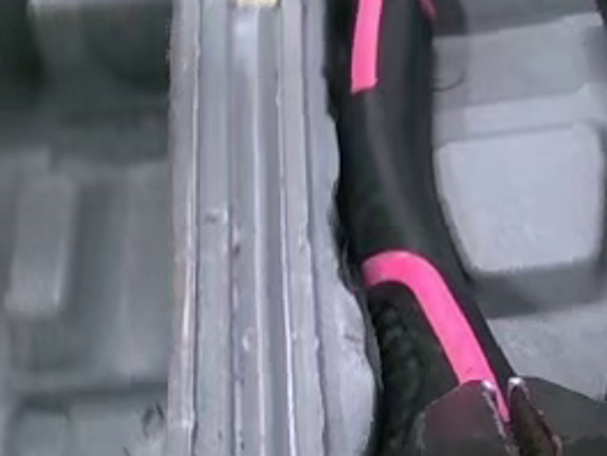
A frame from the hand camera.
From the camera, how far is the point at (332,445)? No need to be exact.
Approximately 11 cm.
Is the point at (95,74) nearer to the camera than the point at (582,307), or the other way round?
The point at (582,307).
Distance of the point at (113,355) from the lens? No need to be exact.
Approximately 14 cm.
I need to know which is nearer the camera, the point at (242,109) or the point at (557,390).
The point at (557,390).
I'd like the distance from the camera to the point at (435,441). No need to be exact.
Approximately 8 cm.
